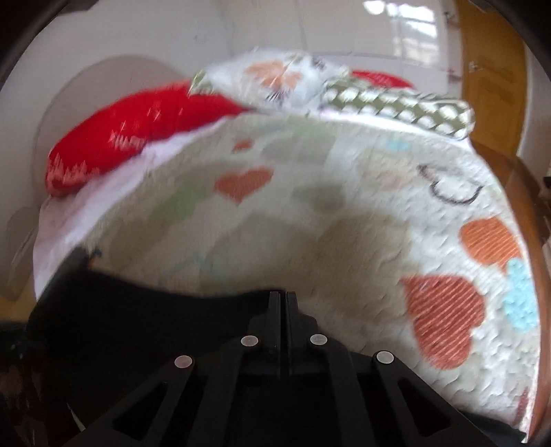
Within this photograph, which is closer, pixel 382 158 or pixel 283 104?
pixel 382 158

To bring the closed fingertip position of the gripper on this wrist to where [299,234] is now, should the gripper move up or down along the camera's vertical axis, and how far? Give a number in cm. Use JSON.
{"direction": "up", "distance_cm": 4.6}

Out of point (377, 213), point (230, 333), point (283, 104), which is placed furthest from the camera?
point (283, 104)

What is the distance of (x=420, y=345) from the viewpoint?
0.121m

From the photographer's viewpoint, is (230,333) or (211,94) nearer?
(230,333)

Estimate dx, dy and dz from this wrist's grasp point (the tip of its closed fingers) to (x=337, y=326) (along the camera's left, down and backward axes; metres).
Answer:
(-0.045, 0.027, -0.021)

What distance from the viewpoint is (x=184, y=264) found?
21.8cm

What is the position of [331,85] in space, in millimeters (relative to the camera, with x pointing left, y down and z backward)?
(-141, -407, -422)

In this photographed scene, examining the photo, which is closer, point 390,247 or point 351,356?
point 351,356

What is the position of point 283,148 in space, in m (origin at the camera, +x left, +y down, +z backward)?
(-0.011, -0.171, -0.355)

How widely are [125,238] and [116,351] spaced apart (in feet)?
0.668

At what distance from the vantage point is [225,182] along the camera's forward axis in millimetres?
319

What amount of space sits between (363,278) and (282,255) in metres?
0.080

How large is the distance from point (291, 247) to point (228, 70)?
620mm

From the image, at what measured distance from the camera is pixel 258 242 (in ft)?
0.725

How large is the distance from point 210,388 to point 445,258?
0.217 meters

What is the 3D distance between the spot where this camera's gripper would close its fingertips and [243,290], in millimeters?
65

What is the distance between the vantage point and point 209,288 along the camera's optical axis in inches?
7.62

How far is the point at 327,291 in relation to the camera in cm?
17.2

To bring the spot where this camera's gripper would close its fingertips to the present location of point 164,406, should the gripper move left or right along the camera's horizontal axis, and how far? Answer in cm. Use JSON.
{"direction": "left", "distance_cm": 3.3}

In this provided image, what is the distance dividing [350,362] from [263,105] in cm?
63.0

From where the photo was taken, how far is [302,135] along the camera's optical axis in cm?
37.5

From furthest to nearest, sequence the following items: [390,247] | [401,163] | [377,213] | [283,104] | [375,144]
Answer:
[283,104]
[375,144]
[401,163]
[377,213]
[390,247]

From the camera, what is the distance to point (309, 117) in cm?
46.2

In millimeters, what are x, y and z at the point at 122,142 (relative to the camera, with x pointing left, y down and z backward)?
(525, -345, -516)

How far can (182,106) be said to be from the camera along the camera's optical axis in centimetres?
53.2

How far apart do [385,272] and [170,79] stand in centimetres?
198.6
